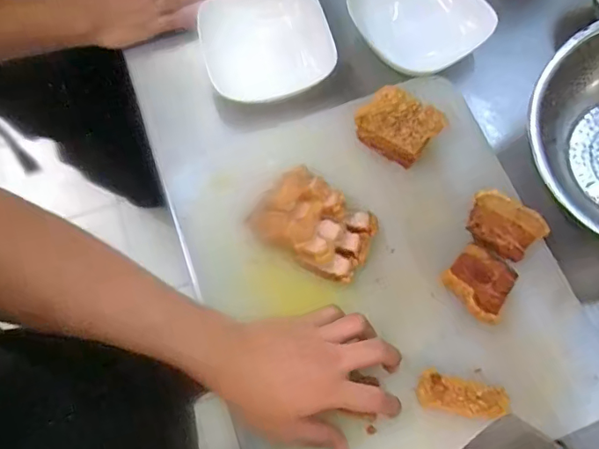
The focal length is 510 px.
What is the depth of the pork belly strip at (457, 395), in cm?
46.8
